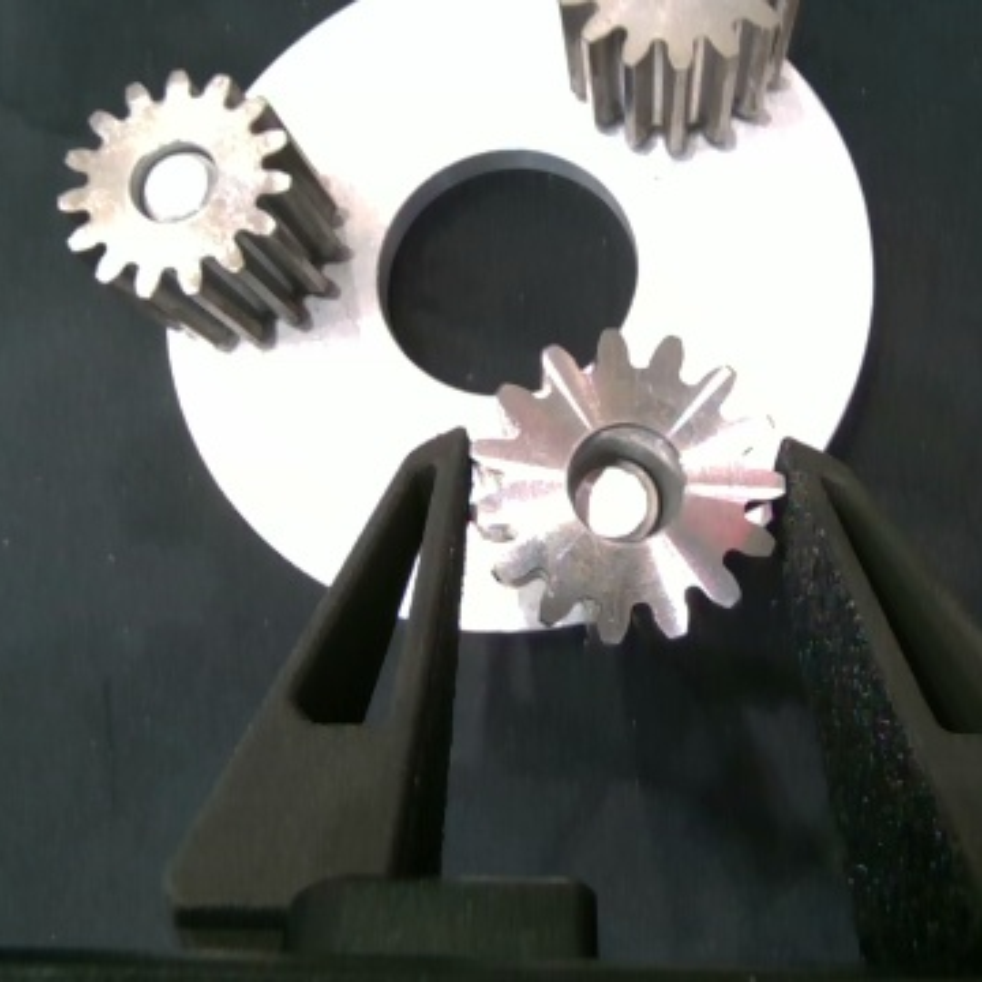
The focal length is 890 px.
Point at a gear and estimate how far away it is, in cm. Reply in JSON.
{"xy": [205, 203], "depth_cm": 14.7}
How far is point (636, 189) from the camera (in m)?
0.170
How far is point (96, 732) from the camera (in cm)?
17.0
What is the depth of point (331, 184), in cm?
17.5
